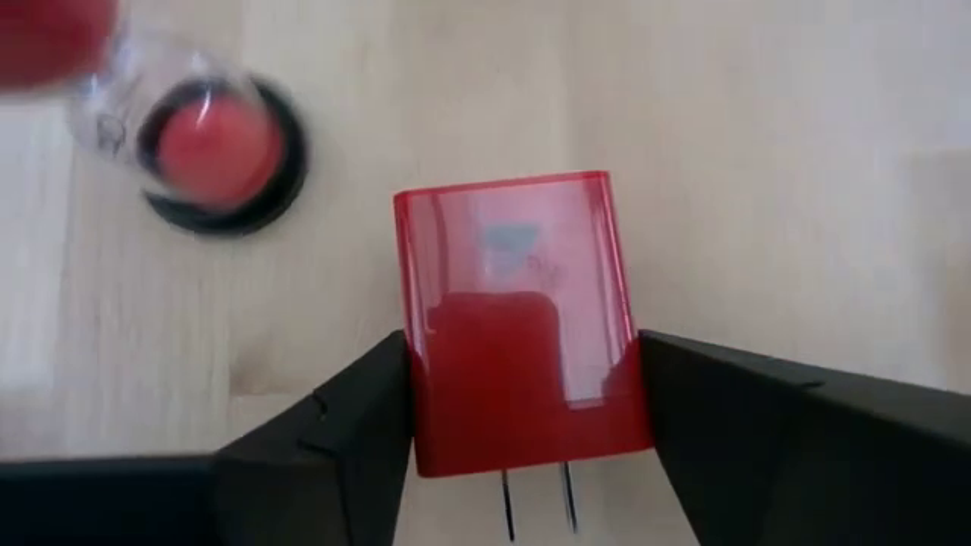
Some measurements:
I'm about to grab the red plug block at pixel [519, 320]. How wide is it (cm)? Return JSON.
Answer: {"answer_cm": 4.4}
